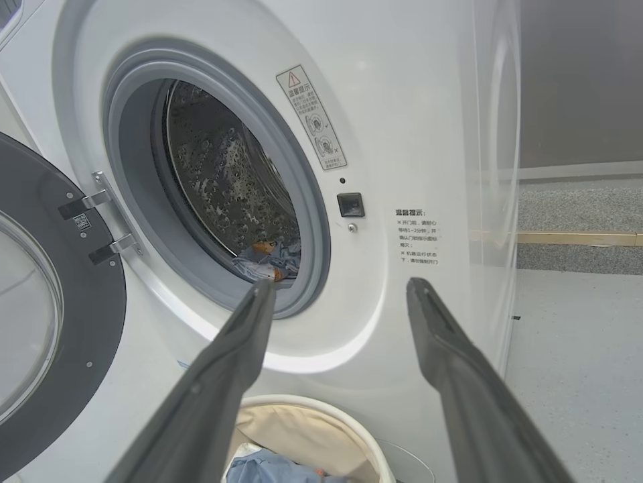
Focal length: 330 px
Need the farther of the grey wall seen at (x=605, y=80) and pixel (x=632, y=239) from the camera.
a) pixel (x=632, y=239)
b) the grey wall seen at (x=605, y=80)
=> b
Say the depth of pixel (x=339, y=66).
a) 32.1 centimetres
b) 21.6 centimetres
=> b
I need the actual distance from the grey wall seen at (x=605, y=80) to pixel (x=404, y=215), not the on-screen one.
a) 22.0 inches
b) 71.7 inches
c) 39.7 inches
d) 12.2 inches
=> c
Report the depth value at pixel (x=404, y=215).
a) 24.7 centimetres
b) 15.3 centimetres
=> a
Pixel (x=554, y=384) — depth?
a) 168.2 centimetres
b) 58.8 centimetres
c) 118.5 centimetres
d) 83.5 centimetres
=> b
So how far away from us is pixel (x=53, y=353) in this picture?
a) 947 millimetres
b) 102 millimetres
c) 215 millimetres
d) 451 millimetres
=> d
